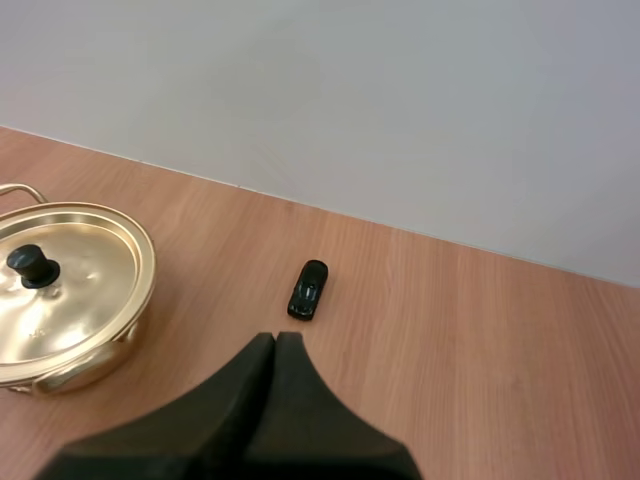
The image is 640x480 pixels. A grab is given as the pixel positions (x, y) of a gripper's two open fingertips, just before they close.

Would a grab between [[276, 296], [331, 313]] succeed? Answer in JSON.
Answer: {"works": true}

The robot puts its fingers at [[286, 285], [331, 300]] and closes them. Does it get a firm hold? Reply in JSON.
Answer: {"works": true}

